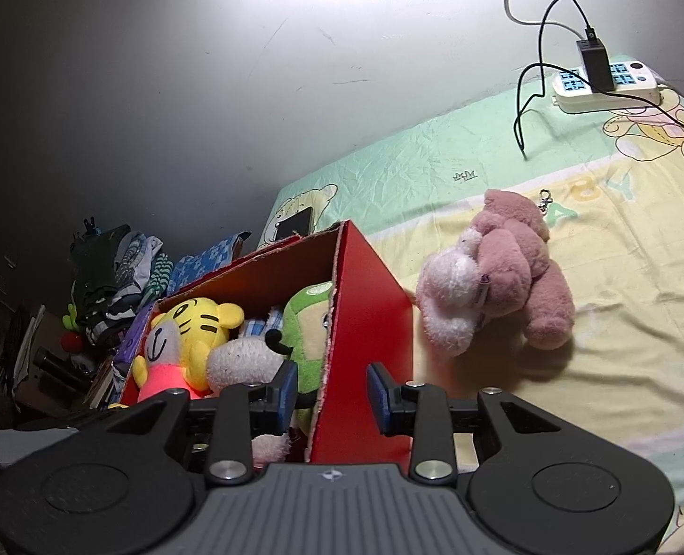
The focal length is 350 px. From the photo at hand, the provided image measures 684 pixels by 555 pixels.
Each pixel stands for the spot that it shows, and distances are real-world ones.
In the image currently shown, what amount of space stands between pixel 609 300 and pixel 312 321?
0.25m

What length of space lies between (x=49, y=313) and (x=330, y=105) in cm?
119.5

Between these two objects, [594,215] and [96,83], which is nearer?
[594,215]

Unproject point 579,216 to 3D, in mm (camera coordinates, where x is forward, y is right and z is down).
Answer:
(292, 240, -62)

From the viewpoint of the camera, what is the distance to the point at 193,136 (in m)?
0.64

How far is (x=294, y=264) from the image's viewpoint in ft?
1.04

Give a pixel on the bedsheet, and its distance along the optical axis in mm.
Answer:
(615,353), 207 mm

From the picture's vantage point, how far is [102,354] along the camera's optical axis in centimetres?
85.4

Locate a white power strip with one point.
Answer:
(623, 95)

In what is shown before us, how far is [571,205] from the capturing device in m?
0.30

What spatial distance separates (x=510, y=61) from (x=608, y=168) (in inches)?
11.21

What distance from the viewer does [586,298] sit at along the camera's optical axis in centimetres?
24.7

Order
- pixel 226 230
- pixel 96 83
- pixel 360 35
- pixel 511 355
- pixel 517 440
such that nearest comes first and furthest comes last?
pixel 517 440
pixel 511 355
pixel 360 35
pixel 96 83
pixel 226 230

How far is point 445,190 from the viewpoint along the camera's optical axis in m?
0.43

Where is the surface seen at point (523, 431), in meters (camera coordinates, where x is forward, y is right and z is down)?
(0.072, 0.045, 0.038)

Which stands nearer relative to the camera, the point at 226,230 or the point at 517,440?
the point at 517,440

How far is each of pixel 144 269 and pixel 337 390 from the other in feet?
2.31

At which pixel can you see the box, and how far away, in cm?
(366, 316), 25.4 cm

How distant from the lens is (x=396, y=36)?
46.0 centimetres

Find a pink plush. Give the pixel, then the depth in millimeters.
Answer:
[497, 278], 210 millimeters

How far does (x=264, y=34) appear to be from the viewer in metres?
0.47
